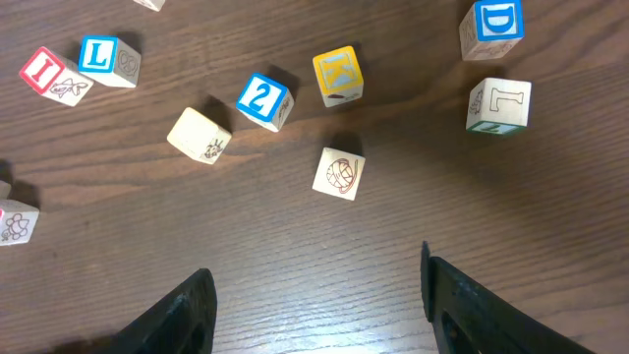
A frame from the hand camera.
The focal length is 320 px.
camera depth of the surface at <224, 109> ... 26.5cm
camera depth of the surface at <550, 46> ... 24.5cm
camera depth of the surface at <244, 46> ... 26.9cm
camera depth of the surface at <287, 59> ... 26.4cm
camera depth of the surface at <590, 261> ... 22.7cm
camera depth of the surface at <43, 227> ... 27.1cm
